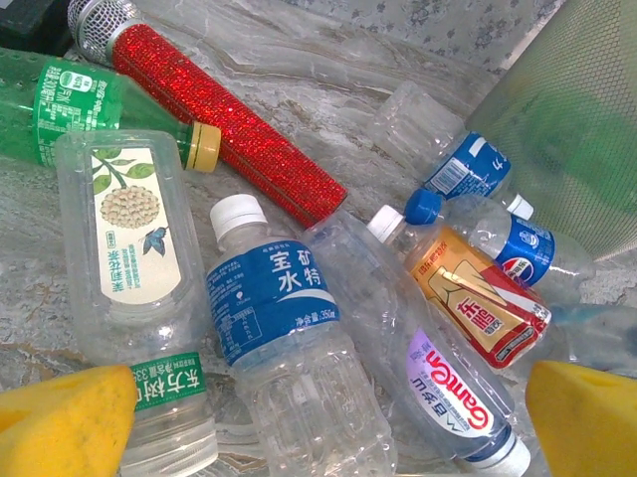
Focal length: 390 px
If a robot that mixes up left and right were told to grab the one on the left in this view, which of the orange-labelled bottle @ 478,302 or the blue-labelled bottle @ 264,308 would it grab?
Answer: The orange-labelled bottle
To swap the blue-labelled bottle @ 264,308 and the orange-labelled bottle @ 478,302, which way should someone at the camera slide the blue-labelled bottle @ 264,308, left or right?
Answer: Right
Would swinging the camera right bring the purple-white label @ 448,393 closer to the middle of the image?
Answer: Yes
